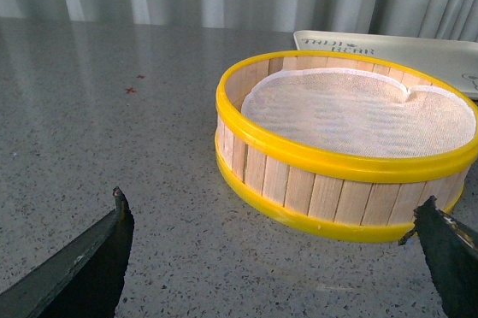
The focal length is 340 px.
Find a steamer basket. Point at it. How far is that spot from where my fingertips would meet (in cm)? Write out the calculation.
Where the fingertips would meet: at (271, 216), depth ≈ 10.2 cm
Steamer basket: at (322, 192), depth ≈ 21.8 cm
Forward = object depth - fingertip depth = 21.8 - 10.2 = 11.6 cm
Right of the fingertips ≈ 4.3 cm
Down from the fingertips ≈ 0.9 cm
Total distance = √(forward² + right² + down²) = √(11.6² + 4.3² + 0.9²) = 12.4 cm
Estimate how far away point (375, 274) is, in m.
0.212
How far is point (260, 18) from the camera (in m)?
0.724
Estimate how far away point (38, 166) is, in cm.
28.8
